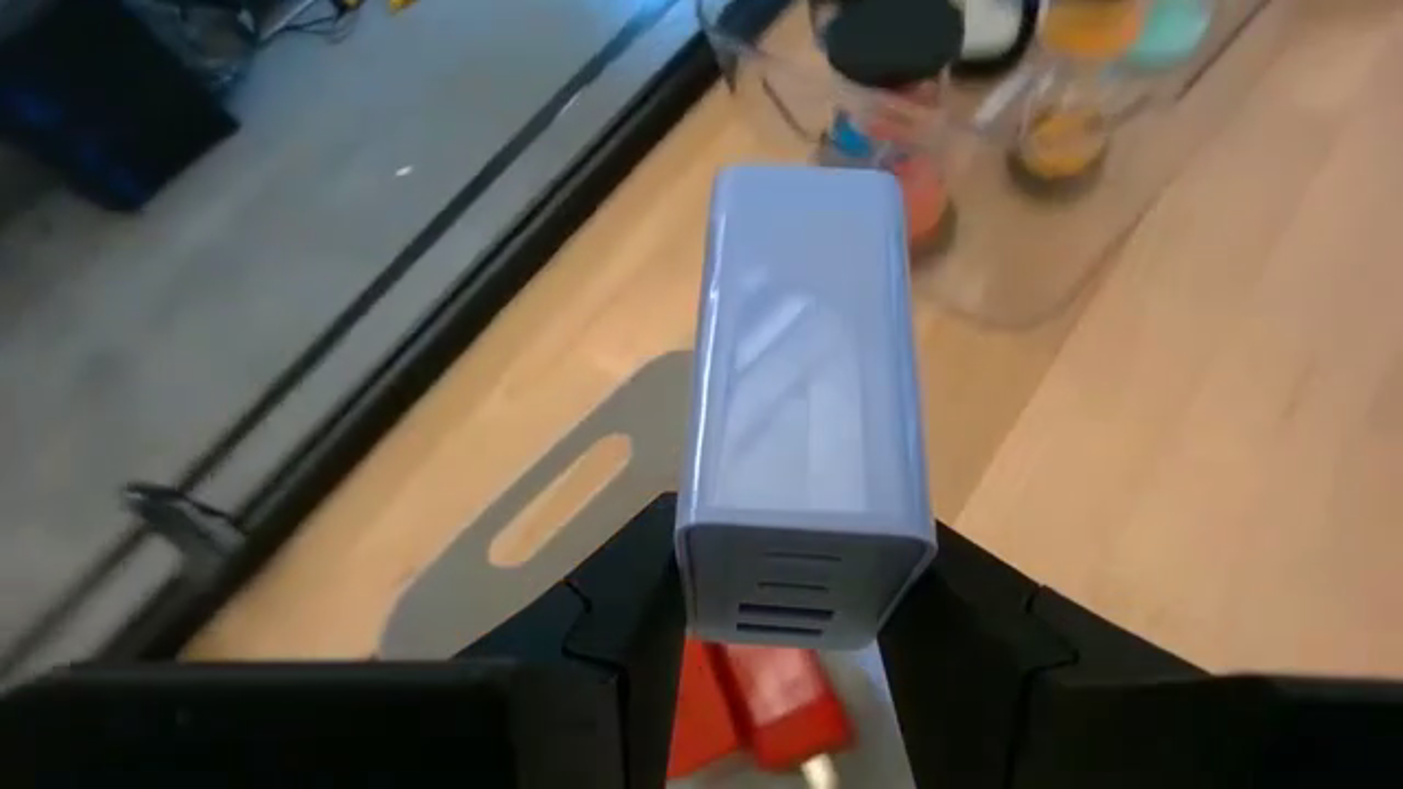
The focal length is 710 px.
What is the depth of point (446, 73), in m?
2.109
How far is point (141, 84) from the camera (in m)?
2.048
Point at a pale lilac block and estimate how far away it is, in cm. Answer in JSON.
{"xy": [801, 373], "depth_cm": 8.2}
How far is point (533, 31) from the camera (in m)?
2.109
